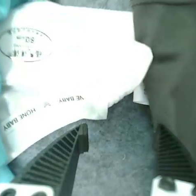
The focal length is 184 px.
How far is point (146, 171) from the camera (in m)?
0.15
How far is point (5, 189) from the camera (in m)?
0.07
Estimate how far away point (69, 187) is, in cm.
9.3
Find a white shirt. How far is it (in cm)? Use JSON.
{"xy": [70, 61], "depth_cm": 11.9}
